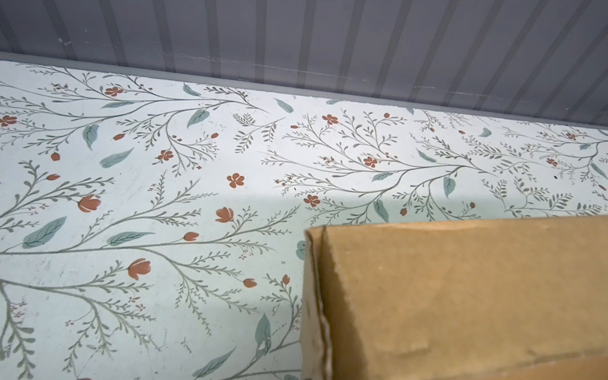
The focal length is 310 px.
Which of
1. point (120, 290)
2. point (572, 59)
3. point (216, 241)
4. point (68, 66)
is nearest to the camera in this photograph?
point (120, 290)

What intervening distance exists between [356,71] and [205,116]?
216mm

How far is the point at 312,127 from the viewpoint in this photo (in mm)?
367

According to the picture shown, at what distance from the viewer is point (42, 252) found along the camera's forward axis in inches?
9.03

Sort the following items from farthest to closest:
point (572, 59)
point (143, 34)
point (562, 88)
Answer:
1. point (562, 88)
2. point (572, 59)
3. point (143, 34)

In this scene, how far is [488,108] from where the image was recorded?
488 mm

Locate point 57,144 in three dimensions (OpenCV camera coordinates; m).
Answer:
(-0.220, -0.036, 0.297)

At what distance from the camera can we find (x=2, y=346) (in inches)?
7.43

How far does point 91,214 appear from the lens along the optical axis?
0.255 meters

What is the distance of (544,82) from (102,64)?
2.024 feet

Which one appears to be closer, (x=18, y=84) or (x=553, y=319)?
(x=553, y=319)

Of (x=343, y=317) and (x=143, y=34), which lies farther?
(x=143, y=34)

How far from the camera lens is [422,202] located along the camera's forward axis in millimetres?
315

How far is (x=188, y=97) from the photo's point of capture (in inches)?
14.48

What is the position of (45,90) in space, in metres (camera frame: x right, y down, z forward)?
(-0.259, -0.092, 0.340)

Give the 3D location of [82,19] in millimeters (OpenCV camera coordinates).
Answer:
(-250, -178, 386)

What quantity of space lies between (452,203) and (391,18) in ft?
0.746

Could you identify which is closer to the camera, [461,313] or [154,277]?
[461,313]

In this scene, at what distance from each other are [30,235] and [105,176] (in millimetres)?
67

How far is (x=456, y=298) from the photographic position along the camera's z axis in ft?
0.257

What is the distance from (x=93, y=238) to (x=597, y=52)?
0.643m

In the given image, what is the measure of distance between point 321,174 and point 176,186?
5.38 inches

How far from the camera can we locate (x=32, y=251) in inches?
9.03
